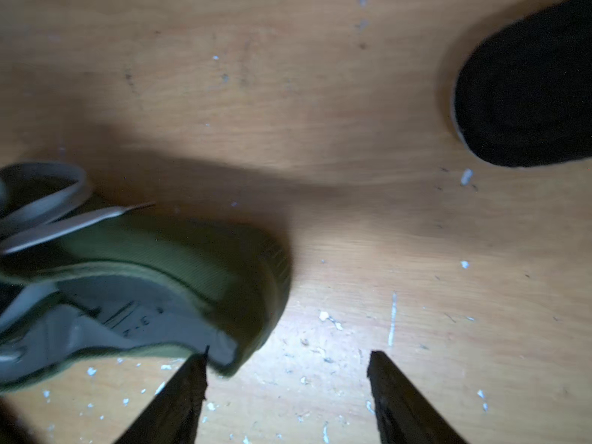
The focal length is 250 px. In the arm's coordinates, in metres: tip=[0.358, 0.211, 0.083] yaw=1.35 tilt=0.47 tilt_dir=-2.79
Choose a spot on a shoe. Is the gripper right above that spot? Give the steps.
Shoe: at (158, 249)
Spot straight below the gripper: (309, 298)
Gap right in the picture: about -0.068 m
Gap up in the picture: about 0.035 m
Picture right, in the arm's axes = (cos(yaw), sin(yaw)) = (cos(1.35), sin(1.35)) = (0.219, 0.976)
Picture up, in the arm's axes = (-sin(yaw), cos(yaw)) = (-0.976, 0.219)
Move = gap right * picture right + gap up * picture up = -0.068 * (0.219, 0.976) + 0.035 * (-0.976, 0.219) = (-0.049, -0.059) m
Goal = tip + move = (0.358, 0.211) + (-0.049, -0.059) = (0.309, 0.152) m
Distance to move = sqrt((-0.049)^2 + (-0.059)^2) = 0.077 m
Lined up (within 0.02 m)? 0.077 >= 0.02, so no
